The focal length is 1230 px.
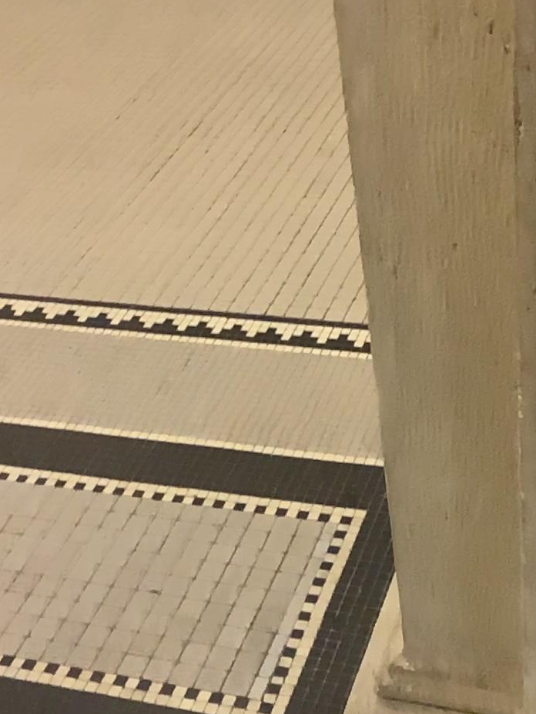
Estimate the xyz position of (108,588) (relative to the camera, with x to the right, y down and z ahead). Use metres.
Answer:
(-0.27, 0.39, 2.06)

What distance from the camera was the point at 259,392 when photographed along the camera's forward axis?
2.44 m

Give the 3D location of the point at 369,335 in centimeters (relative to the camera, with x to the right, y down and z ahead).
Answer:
(11, -2, 128)

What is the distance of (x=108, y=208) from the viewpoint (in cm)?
319

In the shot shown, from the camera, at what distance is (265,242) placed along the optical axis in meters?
2.93

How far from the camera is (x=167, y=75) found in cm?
388

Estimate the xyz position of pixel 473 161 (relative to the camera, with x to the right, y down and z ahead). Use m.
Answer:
(0.18, -0.18, 1.10)

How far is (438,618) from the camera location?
143 centimetres

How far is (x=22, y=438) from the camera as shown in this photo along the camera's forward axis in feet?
8.01

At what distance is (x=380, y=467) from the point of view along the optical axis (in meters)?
1.44

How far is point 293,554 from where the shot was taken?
206 centimetres

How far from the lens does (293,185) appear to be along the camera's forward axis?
124 inches
